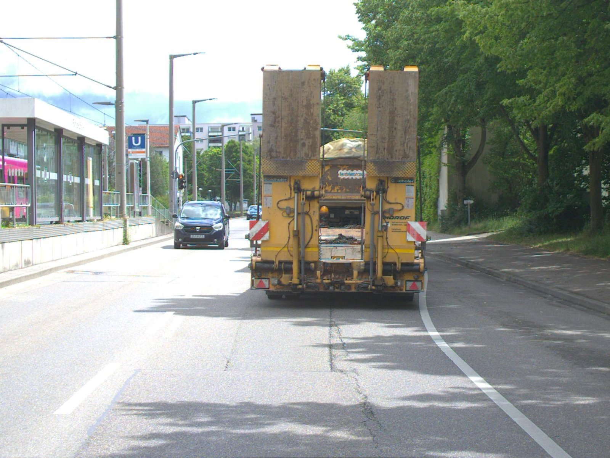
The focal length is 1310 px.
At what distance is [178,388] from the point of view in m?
10.7

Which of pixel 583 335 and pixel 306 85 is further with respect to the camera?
pixel 306 85

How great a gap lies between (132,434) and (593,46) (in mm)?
19386

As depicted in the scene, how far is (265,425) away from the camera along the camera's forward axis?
8.97 metres

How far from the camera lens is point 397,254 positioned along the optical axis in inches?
728

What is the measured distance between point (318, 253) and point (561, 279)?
25.9 feet

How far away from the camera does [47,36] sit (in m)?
44.3

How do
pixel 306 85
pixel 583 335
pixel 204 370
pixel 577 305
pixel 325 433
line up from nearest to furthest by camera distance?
pixel 325 433 < pixel 204 370 < pixel 583 335 < pixel 306 85 < pixel 577 305

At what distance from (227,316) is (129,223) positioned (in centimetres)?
2547

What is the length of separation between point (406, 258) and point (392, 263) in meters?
0.24

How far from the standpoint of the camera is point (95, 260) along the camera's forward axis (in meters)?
31.7

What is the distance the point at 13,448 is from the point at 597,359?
6.96 metres

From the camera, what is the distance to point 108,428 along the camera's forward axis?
871cm

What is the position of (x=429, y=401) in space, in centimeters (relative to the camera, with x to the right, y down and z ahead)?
(97, 135, 1027)

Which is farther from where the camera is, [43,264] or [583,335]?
[43,264]

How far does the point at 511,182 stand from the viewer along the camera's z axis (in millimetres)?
59362

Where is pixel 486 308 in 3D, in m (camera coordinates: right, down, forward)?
(2.71, 1.17, 19.51)

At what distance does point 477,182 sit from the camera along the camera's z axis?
6121cm

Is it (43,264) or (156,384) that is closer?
(156,384)

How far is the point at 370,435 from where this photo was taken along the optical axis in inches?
341

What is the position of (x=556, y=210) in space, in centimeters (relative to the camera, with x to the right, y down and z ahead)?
(869, -63, 4498)

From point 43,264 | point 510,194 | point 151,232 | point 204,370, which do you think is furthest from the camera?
point 510,194

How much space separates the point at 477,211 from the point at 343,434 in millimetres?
51518
